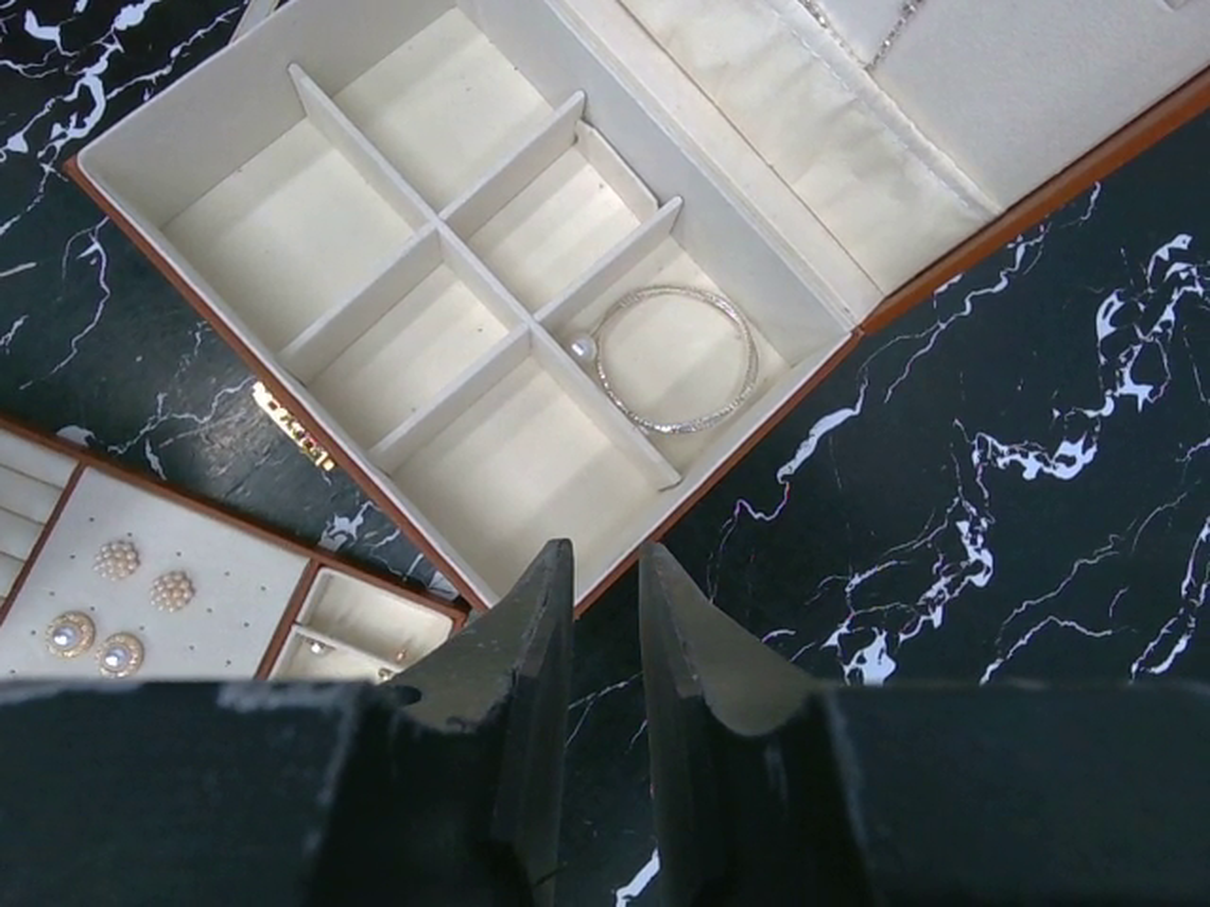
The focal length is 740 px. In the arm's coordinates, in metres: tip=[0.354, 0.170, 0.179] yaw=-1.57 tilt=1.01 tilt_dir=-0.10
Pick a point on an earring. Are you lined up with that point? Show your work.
Earring: at (72, 632)
Spot straight below the gripper: (549, 561)
Offset right in the picture ≈ -0.172 m
Offset up in the picture ≈ -0.024 m
Picture right, in the arm's axes = (cos(yaw), sin(yaw)) = (cos(-1.57), sin(-1.57)) = (0.001, -1.000)
Picture up, in the arm's axes = (-sin(yaw), cos(yaw)) = (1.000, 0.001)
Move = offset right × picture right + offset up × picture up = -0.172 × (0.001, -1.000) + (-0.024) × (1.000, 0.001) = (-0.024, 0.172) m
Target = tip + move = (0.354, 0.170) + (-0.024, 0.172) = (0.330, 0.342) m
Length of the move = √((-0.024)² + 0.172²) = 0.174 m
Lined up (within 0.02 m)? 0.174 ≥ 0.02, so no
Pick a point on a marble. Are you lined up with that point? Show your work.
Marble: at (980, 505)
Spot straight below the gripper: (549, 561)
Offset right in the picture ≈ 0.200 m
Offset up in the picture ≈ 0.024 m
Picture right, in the arm's axes = (cos(yaw), sin(yaw)) = (cos(-1.57), sin(-1.57)) = (0.001, -1.000)
Picture up, in the arm's axes = (-sin(yaw), cos(yaw)) = (1.000, 0.001)
Move = offset right × picture right + offset up × picture up = 0.200 × (0.001, -1.000) + 0.024 × (1.000, 0.001) = (0.024, -0.200) m
Target = tip + move = (0.354, 0.170) + (0.024, -0.200) = (0.378, -0.030) m
Length of the move = √(0.024² + (-0.200)²) = 0.201 m
Lined up (within 0.02 m)? 0.201 ≥ 0.02, so no
